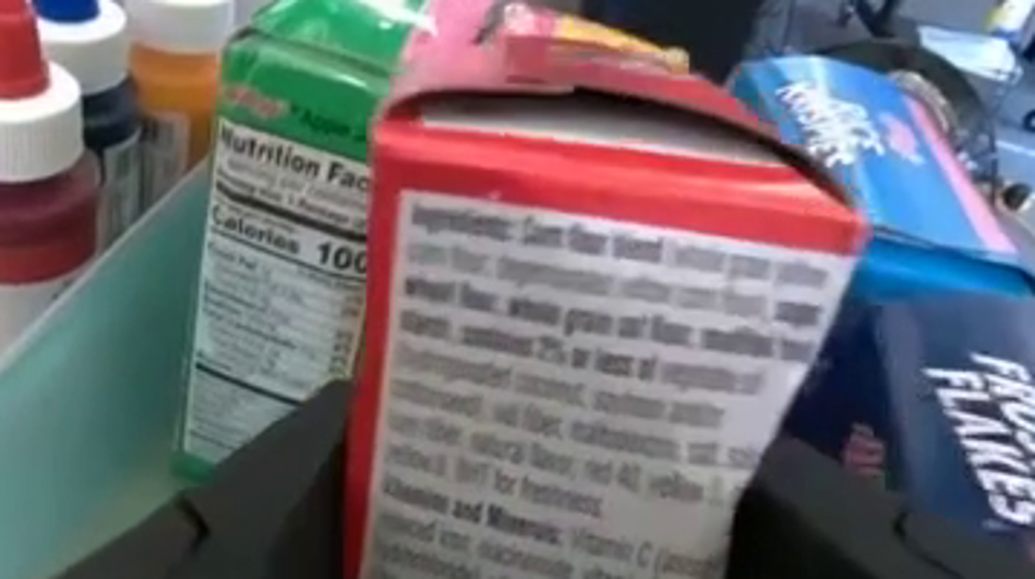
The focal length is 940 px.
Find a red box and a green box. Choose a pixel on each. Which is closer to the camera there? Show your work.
Red box: pixel (595, 387), depth ~ 7.5 cm
Green box: pixel (281, 211), depth ~ 18.0 cm
Depths: 7.5 < 18.0
Closer: red box
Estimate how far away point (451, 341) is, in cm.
7.6
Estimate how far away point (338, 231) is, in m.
0.180
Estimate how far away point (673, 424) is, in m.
0.075
